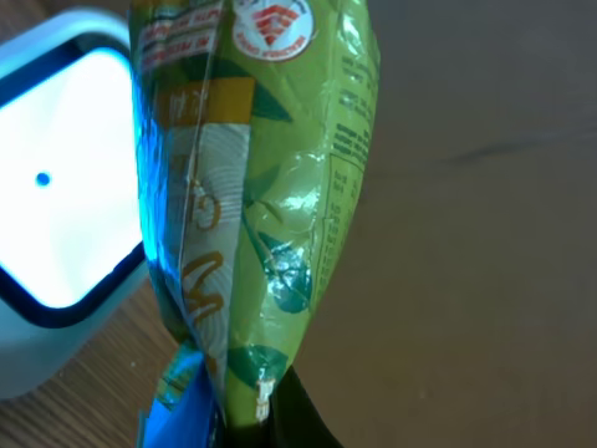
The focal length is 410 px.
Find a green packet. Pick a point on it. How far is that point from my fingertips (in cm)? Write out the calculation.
Where the fingertips would meet: pixel (244, 370), depth ≈ 9.5 cm
Green packet: pixel (255, 69), depth ≈ 6.9 cm
Ahead = object depth − fingertip depth = 6.9 − 9.5 = -2.6 cm
Right of the fingertips ≈ 0.2 cm
Down from the fingertips ≈ -6.1 cm
Distance = √(ahead² + right² + down²) = √((-2.6)² + 0.2² + (-6.1)²) = 6.6 cm
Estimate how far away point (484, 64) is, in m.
0.163
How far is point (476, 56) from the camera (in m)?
0.162
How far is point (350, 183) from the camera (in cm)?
7.3
